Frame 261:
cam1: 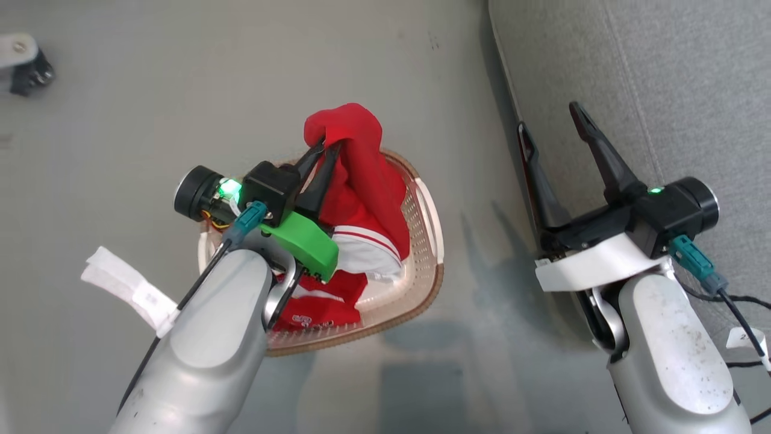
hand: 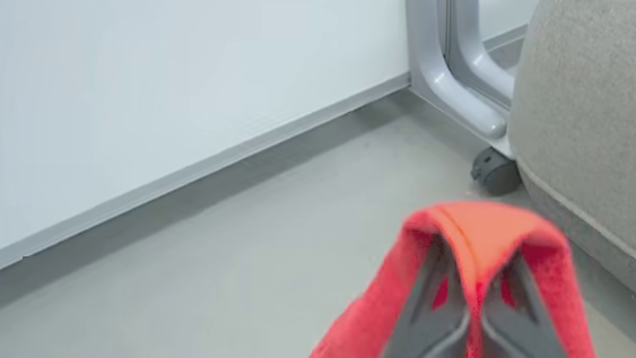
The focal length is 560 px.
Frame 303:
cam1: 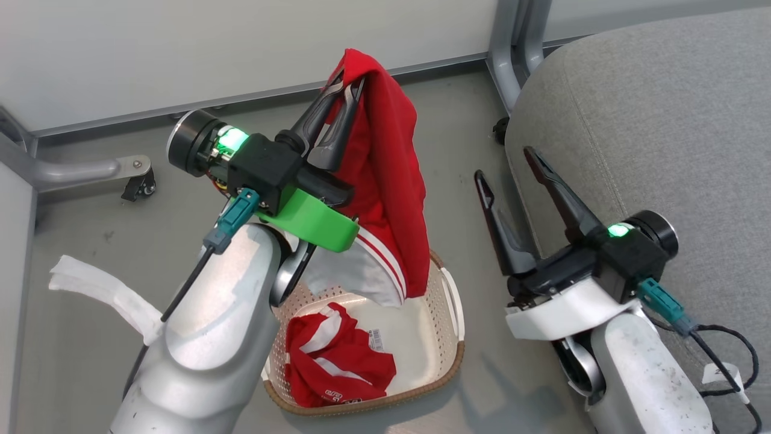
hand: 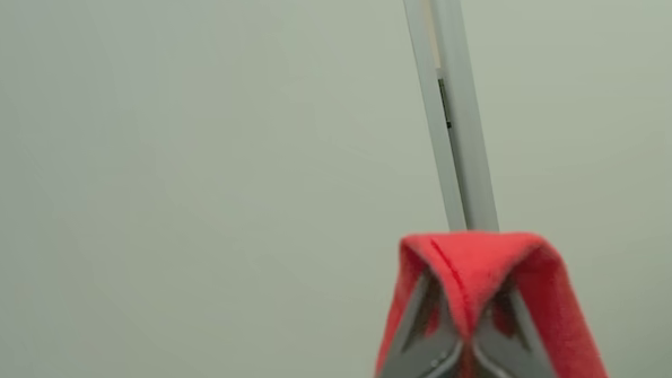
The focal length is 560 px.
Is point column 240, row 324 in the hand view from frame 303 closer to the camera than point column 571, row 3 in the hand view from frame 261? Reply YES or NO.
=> NO
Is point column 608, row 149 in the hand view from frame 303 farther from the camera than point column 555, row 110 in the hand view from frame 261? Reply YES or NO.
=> YES
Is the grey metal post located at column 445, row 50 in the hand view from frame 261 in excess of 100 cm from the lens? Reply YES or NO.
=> NO
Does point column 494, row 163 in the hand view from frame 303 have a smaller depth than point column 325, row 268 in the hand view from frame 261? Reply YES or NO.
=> NO
